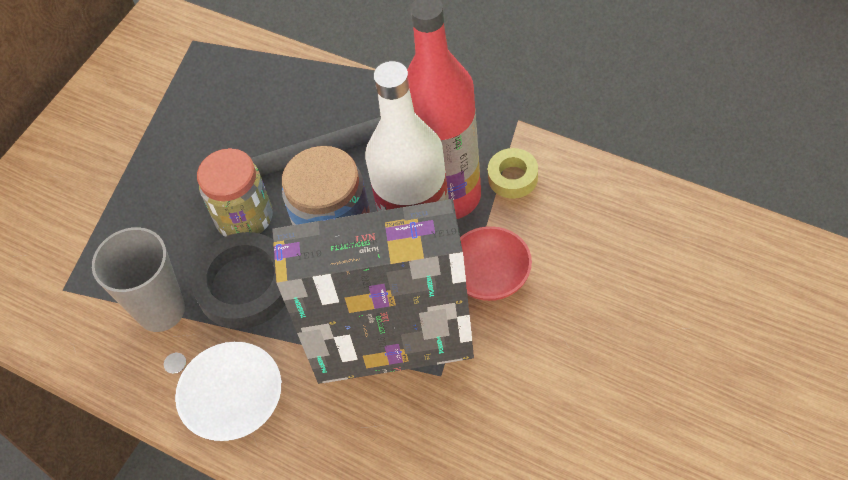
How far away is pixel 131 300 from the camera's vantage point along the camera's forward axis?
108.5 centimetres

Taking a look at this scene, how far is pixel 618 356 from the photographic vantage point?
1102 millimetres

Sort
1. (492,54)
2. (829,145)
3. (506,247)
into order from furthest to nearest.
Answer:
(492,54) → (829,145) → (506,247)

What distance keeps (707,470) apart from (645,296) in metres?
0.199

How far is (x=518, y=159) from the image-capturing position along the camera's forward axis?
1.227 m

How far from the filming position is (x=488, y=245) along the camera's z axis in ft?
3.863

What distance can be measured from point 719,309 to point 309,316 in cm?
43.9

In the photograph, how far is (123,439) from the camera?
1.961 meters

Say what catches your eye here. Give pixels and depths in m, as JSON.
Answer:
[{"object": "bowl", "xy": [494, 262], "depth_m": 1.170}]

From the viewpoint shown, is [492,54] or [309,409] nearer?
[309,409]

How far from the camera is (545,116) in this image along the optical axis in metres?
2.349

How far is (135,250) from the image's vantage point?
3.709 feet

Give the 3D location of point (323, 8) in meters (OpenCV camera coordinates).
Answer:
(-0.245, -0.565, 2.584)

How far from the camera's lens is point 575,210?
1202 mm

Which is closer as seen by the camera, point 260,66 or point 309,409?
point 309,409

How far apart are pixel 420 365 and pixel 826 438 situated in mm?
409

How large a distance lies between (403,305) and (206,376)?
0.841 ft

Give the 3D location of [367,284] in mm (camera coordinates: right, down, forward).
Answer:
(-51, 40, 957)
